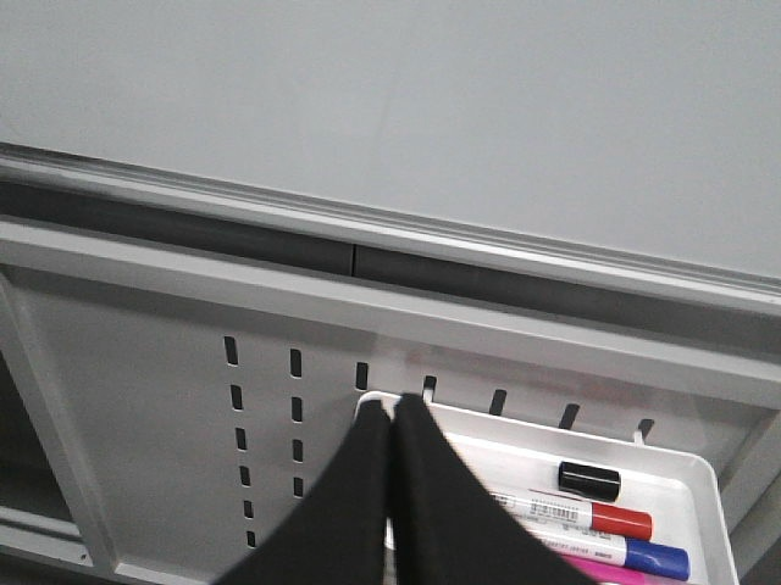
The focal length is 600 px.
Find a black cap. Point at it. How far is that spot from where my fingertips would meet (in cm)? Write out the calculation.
Where the fingertips would meet: pixel (398, 441), depth ~ 11.7 cm
Black cap: pixel (583, 480), depth ~ 33.5 cm
Forward = object depth - fingertip depth = 33.5 - 11.7 = 21.8 cm
Right of the fingertips ~ 10.5 cm
Down from the fingertips ~ 8.0 cm
Distance = sqrt(forward**2 + right**2 + down**2) = sqrt(21.8**2 + 10.5**2 + 8.0**2) = 25.5 cm
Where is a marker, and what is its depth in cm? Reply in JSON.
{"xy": [535, 505], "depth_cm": 32.4}
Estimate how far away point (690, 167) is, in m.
0.240
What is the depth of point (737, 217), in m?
0.249
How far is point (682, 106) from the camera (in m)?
0.226
